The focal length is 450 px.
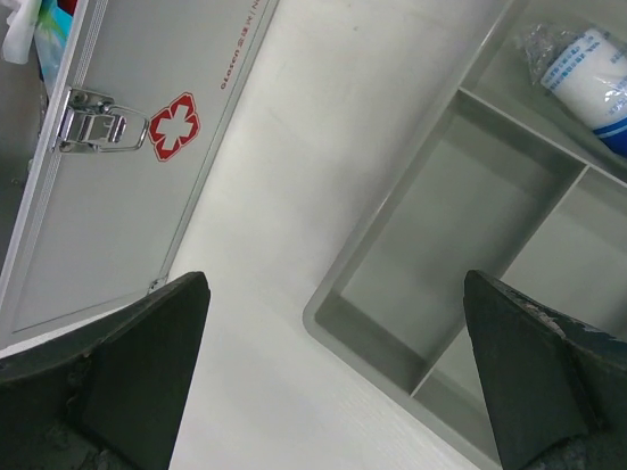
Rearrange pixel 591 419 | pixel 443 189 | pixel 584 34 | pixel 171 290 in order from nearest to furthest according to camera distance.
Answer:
pixel 591 419 < pixel 171 290 < pixel 584 34 < pixel 443 189

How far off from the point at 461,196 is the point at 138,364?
0.18 metres

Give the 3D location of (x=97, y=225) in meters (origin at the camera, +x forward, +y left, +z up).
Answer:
(0.236, 0.112, 0.005)

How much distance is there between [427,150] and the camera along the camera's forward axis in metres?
0.23

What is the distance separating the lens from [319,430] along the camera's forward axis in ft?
0.95

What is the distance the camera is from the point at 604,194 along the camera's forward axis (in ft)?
0.68

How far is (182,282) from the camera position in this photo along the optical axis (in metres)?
0.13

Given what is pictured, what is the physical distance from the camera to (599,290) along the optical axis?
8.39 inches

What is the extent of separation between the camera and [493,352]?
0.12 m

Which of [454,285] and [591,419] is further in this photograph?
[454,285]

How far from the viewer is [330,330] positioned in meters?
0.24

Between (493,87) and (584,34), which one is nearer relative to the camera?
(584,34)

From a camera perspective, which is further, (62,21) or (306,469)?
(306,469)

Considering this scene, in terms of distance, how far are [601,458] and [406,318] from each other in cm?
18.7

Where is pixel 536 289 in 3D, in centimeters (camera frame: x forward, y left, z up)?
(22.5, -11.6, -2.8)

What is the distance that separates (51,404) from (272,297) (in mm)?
220

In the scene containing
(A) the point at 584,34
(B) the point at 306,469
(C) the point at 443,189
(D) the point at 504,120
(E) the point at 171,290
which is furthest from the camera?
(B) the point at 306,469

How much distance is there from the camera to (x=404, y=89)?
0.781ft

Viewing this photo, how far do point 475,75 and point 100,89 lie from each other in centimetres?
17.3

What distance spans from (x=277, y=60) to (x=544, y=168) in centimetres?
16.4

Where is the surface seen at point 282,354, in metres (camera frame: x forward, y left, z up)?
(0.293, 0.020, -0.078)

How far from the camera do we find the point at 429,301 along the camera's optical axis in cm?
24.9

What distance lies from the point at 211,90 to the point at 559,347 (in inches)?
8.95
